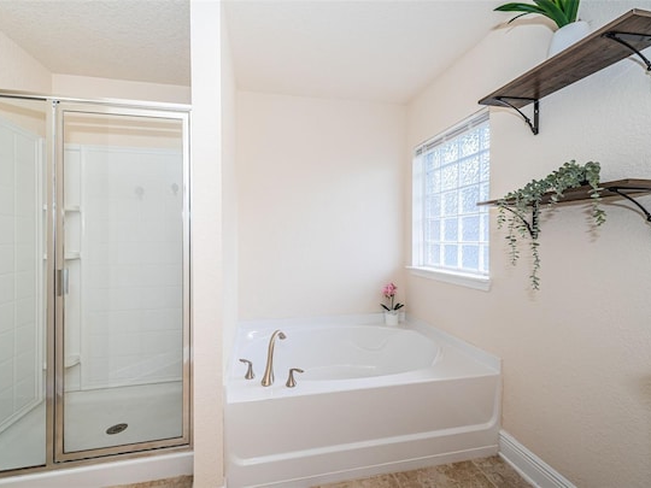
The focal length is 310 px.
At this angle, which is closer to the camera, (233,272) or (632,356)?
(632,356)

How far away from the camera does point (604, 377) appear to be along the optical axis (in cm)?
132

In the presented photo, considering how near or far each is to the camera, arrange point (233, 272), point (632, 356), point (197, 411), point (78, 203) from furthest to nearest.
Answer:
point (233, 272), point (78, 203), point (197, 411), point (632, 356)

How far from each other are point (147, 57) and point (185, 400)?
2.28 m

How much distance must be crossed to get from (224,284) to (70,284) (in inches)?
36.6

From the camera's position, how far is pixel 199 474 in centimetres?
145

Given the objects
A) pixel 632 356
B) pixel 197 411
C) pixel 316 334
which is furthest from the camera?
pixel 316 334

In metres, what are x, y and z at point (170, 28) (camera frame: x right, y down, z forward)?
(-0.95, -1.32, 1.87)

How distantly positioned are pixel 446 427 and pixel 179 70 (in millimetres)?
2990

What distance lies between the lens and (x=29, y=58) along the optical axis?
2.08 metres

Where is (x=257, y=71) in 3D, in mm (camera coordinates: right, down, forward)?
(-506, -1263, 2281)

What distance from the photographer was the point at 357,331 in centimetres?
268

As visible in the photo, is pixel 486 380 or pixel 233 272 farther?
pixel 233 272

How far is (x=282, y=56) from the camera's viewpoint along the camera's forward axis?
2098mm

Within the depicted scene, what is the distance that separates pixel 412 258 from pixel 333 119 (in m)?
1.39

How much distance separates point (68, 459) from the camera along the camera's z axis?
1540 millimetres

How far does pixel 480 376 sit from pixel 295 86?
2392mm

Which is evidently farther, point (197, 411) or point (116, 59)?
point (116, 59)

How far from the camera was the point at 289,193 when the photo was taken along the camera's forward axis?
2.66m

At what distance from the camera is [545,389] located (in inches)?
62.3

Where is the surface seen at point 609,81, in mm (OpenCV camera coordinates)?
(1121, -645, 1302)

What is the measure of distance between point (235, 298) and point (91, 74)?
208 cm

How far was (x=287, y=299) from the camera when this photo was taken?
2.66 m
